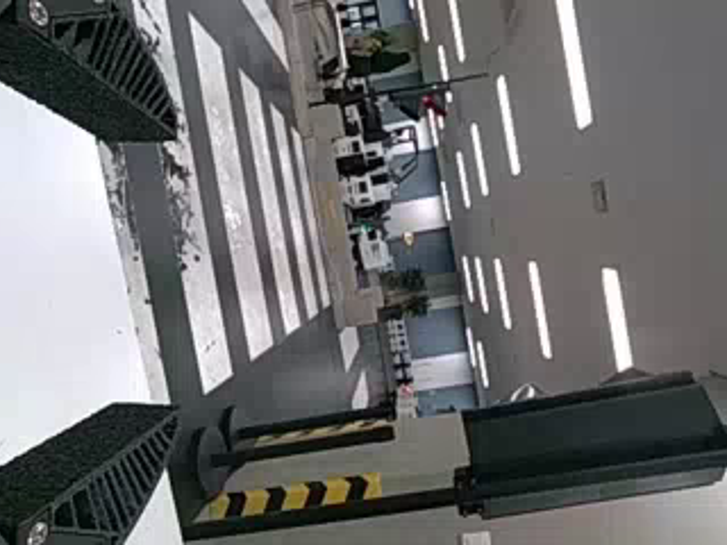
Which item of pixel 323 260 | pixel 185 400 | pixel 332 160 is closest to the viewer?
pixel 185 400

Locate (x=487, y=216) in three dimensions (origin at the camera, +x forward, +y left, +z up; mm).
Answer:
(8741, -2187, 987)

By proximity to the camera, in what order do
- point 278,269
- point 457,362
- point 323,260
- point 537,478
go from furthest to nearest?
point 457,362, point 323,260, point 278,269, point 537,478

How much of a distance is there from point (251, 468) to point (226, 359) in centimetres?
60.1

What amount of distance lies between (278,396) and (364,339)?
6045 mm

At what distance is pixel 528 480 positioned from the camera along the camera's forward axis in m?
1.386

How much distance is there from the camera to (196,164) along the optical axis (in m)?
2.801

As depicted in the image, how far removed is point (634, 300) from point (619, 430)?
2.524 m

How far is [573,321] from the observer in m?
5.128

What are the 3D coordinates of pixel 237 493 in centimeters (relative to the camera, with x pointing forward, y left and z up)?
(230.7, 59.2, -104.0)

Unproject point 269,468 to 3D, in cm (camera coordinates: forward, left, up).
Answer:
(249.0, 47.8, -99.5)

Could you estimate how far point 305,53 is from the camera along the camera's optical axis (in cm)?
715.5

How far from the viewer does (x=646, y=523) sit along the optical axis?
2.096 m

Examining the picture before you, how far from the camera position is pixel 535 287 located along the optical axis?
6.326m

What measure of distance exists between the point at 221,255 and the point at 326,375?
2.800 meters

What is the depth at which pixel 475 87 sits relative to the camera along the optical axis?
790.7 cm

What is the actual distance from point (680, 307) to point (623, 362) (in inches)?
42.30

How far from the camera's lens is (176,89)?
2.689 meters

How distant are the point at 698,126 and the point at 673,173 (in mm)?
365

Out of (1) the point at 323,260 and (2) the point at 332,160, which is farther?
(2) the point at 332,160

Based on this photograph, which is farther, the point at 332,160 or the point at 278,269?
the point at 332,160

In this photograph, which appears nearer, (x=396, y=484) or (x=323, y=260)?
(x=396, y=484)

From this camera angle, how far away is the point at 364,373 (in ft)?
28.823
